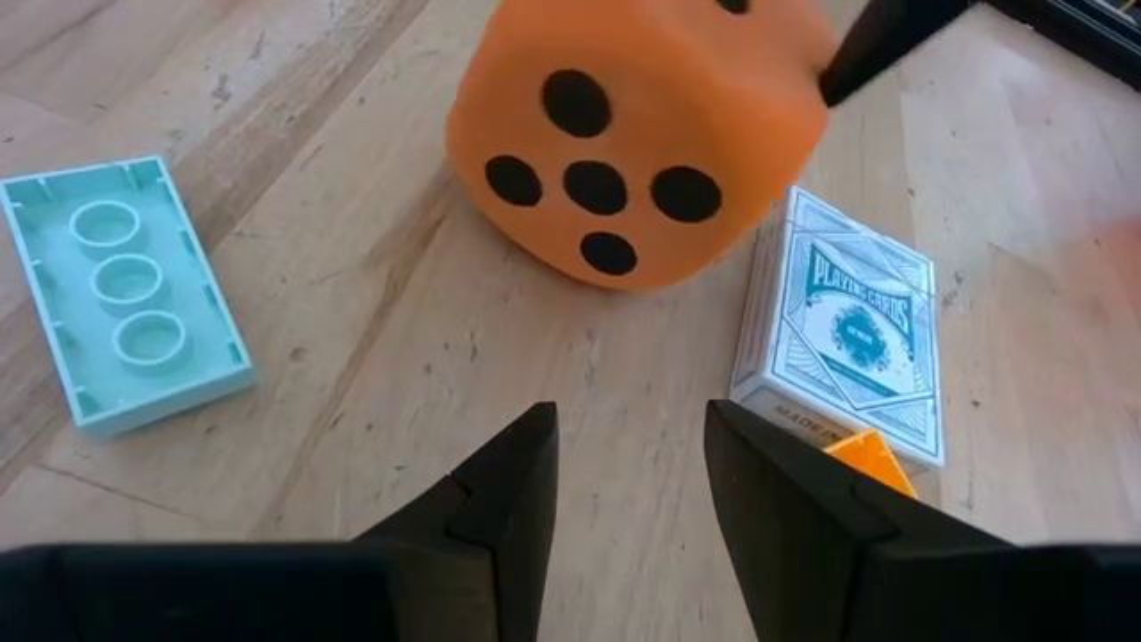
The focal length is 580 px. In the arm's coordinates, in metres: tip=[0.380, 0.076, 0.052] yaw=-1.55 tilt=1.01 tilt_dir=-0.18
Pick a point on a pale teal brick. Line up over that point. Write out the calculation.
Pale teal brick: at (118, 291)
Spot straight below the gripper: (553, 502)
Gap right in the picture: about -0.106 m
Gap up in the picture: about 0.030 m
Picture right, in the arm's axes = (cos(yaw), sin(yaw)) = (cos(-1.55), sin(-1.55)) = (0.021, -1.000)
Picture up, in the arm's axes = (-sin(yaw), cos(yaw)) = (1.000, 0.021)
Move = gap right * picture right + gap up * picture up = -0.106 * (0.021, -1.000) + 0.030 * (1.000, 0.021) = (0.028, 0.107) m
New position = tip + move = (0.380, 0.076) + (0.028, 0.107) = (0.408, 0.183) m
Length of the move = sqrt(0.028^2 + 0.107^2) = 0.111 m
Lined up before moving (within 0.02 m)? 0.111 >= 0.02, so no
